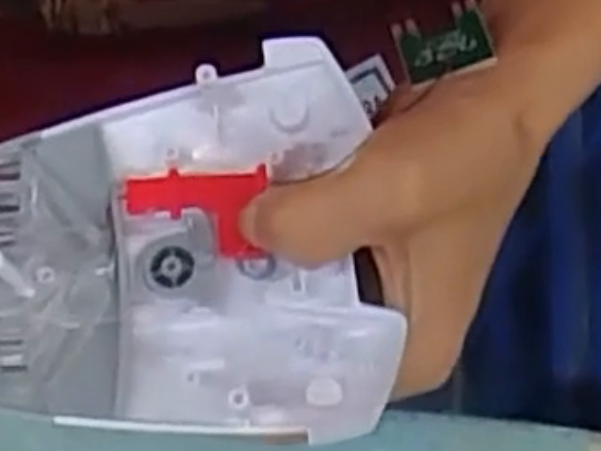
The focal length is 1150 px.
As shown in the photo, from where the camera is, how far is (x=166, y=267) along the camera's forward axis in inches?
11.71

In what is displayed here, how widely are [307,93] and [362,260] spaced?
48 millimetres

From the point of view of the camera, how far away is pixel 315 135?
0.305 m

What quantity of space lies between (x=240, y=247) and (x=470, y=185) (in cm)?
6.0

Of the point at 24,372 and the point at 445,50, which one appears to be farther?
the point at 445,50

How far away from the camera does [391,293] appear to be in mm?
287

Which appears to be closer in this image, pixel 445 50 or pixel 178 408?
pixel 178 408

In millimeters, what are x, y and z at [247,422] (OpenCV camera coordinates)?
(-13, 47, 275)

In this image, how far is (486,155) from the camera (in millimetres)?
287

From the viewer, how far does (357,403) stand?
0.273m

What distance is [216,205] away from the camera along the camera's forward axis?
11.65 inches

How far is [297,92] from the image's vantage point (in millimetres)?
301

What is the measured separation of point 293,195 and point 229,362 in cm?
4.9

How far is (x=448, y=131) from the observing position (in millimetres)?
284

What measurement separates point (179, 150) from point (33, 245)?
0.045m

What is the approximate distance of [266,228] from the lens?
27.5cm

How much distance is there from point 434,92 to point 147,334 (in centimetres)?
9.7

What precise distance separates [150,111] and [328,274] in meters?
0.064

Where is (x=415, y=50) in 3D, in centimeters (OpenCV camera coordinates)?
(3.2, -4.8, 31.7)

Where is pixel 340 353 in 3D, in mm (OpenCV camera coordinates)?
(10, 32, 285)
